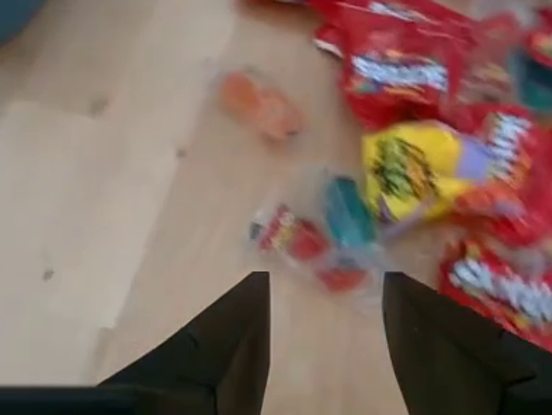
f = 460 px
What lateral offset separates the candy @ (x=503, y=166) from the gripper's fingertips? I need it in centimetres. -> 9.3 cm to the right
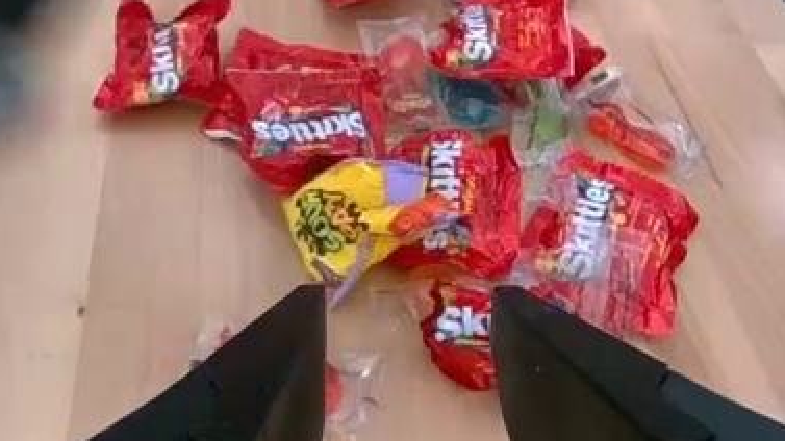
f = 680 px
What lateral offset separates the yellow packet @ (x=340, y=217) from the gripper's fingertips? I need it in centimetres. -> 2.0 cm to the left
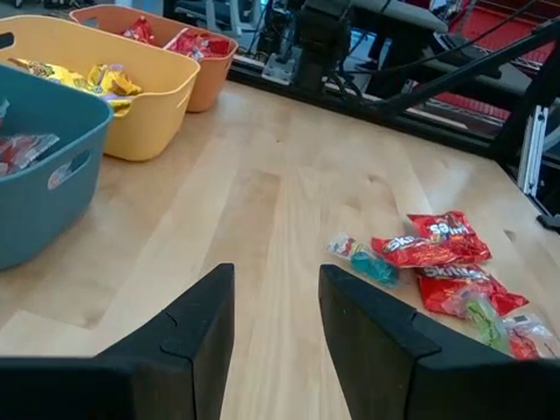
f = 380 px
What lateral offset separates the loose candy @ (x=446, y=274) from the gripper's fingertips? I need it in centimetres. -> 16.2 cm to the right
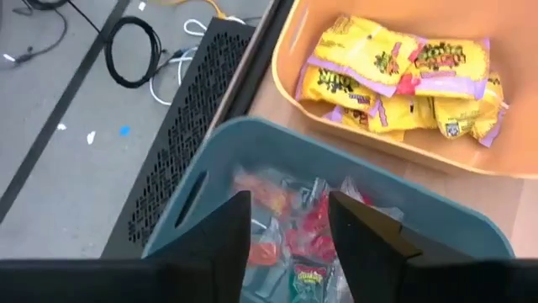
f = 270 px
What lateral offset separates the teal bin @ (x=211, y=172) from the gripper's fingertips? I need it in centimetres. -> 5.5 cm to the left
